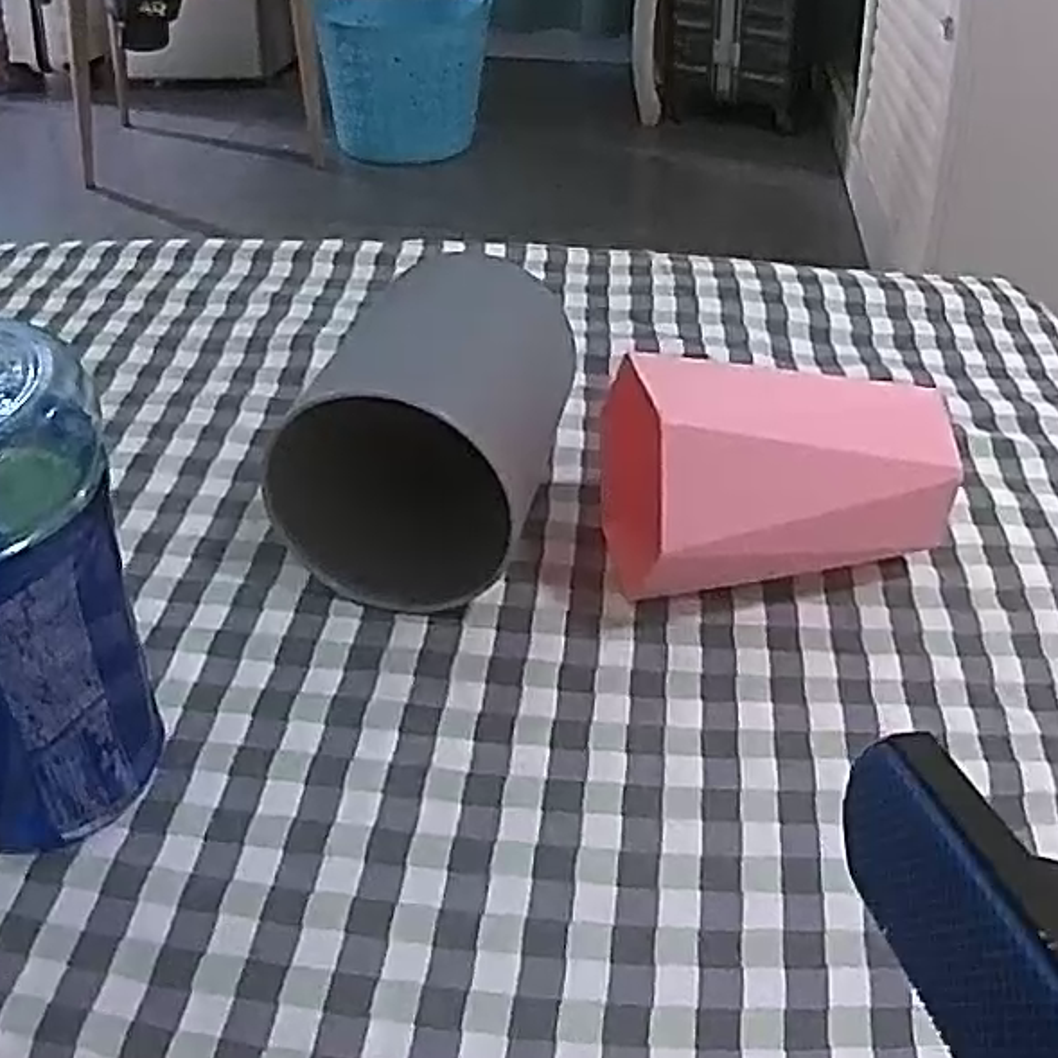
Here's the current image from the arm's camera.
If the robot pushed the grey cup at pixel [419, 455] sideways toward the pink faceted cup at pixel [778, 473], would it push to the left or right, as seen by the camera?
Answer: Right.
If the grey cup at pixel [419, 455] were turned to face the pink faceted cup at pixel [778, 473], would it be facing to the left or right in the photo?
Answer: Right.
